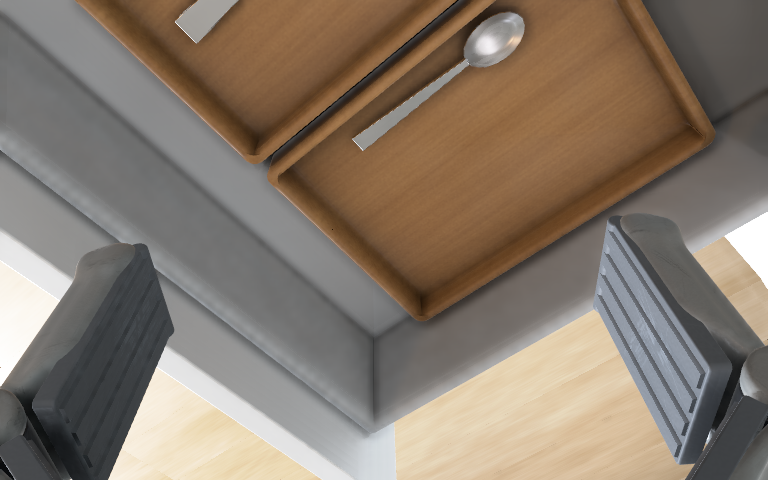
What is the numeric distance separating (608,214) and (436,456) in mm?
1449

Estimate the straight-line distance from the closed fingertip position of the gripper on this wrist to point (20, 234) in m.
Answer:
0.246

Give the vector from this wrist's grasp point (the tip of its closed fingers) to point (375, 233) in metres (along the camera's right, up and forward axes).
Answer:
(-0.005, 0.012, 0.315)

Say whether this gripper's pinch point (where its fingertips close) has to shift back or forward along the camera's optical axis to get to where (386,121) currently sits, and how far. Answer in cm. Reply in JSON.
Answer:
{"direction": "forward", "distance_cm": 26.2}

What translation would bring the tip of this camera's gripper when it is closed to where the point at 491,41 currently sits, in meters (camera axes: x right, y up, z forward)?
(0.066, 0.128, 0.238)

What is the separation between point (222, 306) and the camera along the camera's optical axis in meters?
0.383

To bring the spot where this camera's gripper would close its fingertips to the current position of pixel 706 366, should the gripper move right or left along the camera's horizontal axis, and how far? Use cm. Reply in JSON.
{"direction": "right", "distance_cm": 5.0}

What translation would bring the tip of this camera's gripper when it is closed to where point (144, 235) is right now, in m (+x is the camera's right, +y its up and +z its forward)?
(-0.139, 0.010, 0.223)

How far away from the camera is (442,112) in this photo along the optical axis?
1.312 ft

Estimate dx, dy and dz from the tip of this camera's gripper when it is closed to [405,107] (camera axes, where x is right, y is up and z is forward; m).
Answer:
(0.015, 0.092, 0.256)

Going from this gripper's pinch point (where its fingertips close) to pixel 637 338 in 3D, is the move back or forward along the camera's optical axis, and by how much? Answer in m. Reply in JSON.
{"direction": "back", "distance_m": 0.020}

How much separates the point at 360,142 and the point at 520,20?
0.408 ft

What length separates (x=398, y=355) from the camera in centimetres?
47.9

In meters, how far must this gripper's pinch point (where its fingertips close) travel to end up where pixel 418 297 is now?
0.347

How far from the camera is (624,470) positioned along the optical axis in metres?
1.781

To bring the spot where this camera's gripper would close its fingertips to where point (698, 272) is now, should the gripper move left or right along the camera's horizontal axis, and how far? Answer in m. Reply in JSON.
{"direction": "right", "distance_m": 0.058}

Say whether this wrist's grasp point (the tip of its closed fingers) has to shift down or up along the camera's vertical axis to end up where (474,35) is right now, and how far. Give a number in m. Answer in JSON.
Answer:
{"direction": "up", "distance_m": 0.130}

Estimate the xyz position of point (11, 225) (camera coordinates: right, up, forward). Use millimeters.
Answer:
(-184, 7, 303)

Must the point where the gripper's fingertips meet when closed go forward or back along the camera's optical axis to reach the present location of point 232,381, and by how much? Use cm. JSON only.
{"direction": "forward", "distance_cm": 23.1}
